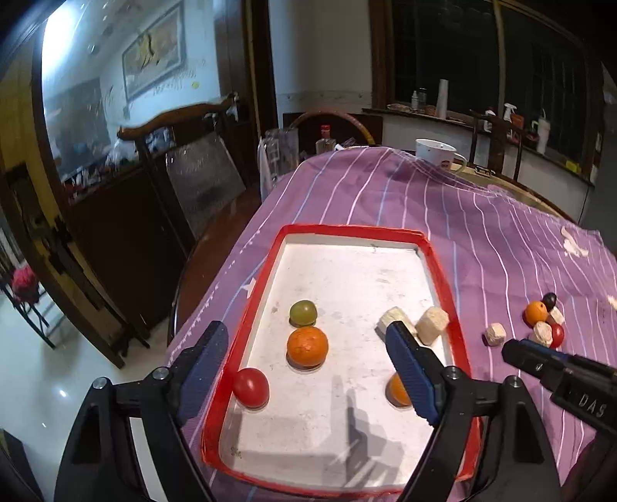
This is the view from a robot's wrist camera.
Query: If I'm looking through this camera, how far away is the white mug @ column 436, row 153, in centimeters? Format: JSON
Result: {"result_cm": 43}
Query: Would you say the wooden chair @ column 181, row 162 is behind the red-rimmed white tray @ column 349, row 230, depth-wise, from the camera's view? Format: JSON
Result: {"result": true}
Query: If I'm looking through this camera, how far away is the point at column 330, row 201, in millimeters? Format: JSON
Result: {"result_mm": 382}
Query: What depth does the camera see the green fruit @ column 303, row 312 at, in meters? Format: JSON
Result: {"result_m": 0.22}
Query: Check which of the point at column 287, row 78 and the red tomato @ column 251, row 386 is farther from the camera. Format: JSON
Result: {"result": "point at column 287, row 78"}
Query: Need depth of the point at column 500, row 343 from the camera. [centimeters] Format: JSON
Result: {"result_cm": 18}
